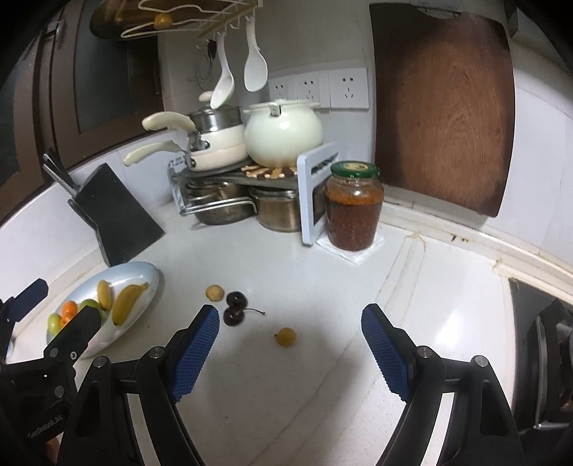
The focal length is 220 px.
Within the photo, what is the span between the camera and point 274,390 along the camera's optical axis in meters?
0.20

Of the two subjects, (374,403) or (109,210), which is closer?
(374,403)

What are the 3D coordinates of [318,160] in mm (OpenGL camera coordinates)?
(49, 143, -343)

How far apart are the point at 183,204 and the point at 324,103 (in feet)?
1.46

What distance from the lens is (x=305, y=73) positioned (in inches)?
14.97

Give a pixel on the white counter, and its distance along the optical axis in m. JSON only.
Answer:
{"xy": [286, 394], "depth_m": 0.198}

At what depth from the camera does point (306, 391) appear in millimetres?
199

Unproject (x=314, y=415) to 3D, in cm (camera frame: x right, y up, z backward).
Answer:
(2.5, -16.9, -17.5)

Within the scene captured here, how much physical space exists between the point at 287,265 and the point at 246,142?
0.26m

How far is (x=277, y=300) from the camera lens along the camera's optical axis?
0.31 metres

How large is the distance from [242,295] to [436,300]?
0.940ft

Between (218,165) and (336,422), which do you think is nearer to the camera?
(336,422)

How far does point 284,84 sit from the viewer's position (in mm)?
423

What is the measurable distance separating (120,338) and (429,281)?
19.88 inches

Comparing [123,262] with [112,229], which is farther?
[123,262]

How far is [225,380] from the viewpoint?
21.3 centimetres

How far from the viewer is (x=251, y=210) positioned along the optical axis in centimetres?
52.5

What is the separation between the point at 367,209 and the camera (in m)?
0.33
